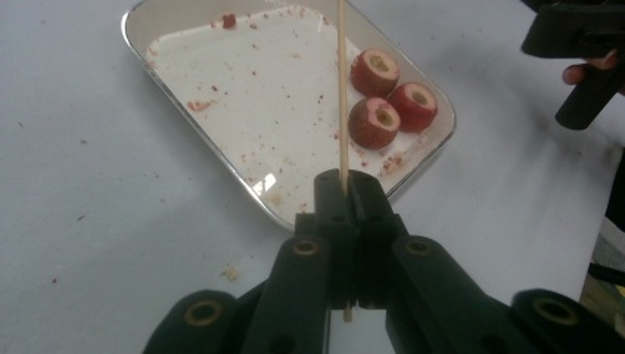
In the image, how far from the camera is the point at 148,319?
0.355ft

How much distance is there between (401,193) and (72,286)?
15.0cm

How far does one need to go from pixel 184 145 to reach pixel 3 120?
2.59 inches

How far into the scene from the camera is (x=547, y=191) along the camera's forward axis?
22.7 centimetres

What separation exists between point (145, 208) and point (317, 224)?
0.08 meters

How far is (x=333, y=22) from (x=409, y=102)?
91 millimetres

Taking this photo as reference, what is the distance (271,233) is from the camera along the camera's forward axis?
0.456 feet

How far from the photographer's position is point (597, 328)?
0.05 metres

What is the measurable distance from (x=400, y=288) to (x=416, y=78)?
7.16 inches

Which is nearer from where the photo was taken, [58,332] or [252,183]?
[58,332]

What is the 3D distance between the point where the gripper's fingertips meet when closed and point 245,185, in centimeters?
3.8

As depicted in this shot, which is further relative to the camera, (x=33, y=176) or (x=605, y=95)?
(x=605, y=95)

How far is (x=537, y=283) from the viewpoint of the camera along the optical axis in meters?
0.18

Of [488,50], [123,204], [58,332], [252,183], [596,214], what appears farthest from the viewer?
[488,50]

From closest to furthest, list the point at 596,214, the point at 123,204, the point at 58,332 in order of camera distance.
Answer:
the point at 58,332
the point at 123,204
the point at 596,214

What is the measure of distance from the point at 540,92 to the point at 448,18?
0.11 meters

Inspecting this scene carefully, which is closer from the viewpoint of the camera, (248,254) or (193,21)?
(248,254)

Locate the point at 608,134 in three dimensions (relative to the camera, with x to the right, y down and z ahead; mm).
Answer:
(284, -41, 306)

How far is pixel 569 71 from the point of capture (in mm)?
248

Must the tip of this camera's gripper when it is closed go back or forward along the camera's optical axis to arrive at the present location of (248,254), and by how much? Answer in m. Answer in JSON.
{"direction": "forward", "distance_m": 0.018}

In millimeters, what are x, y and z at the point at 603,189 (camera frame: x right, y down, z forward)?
(233, 10, 254)

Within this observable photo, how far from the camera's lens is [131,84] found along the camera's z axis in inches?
5.96

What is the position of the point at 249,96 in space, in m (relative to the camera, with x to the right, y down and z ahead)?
(-0.033, -0.043, 0.169)

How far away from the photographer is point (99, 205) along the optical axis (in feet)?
0.40

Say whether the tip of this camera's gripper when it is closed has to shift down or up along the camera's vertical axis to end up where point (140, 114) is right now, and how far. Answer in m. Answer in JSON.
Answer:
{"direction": "up", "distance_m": 0.036}

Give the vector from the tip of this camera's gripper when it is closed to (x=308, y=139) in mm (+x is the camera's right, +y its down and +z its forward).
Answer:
(-12, -27, 55)

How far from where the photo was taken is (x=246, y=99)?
168 millimetres
